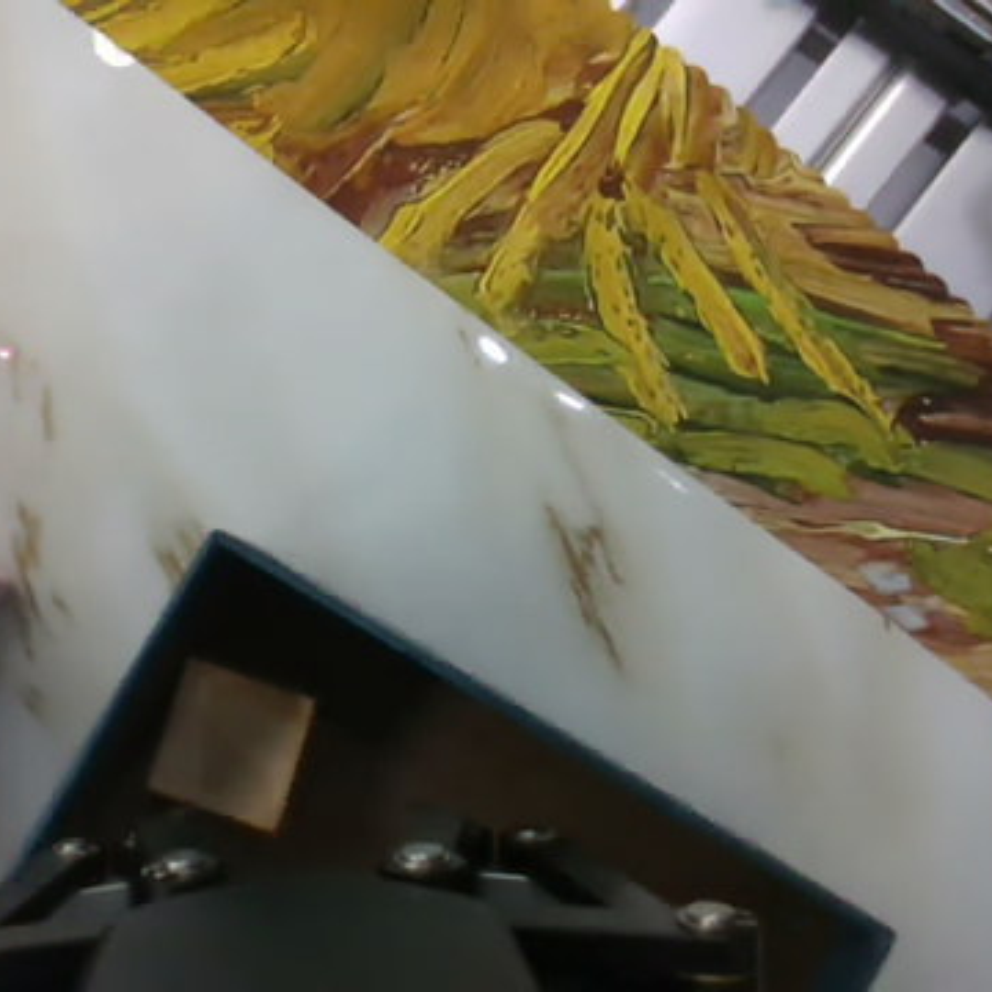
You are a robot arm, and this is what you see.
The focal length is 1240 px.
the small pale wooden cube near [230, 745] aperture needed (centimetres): 3.1
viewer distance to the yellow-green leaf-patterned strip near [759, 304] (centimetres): 31.2
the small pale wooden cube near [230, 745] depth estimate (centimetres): 28.4
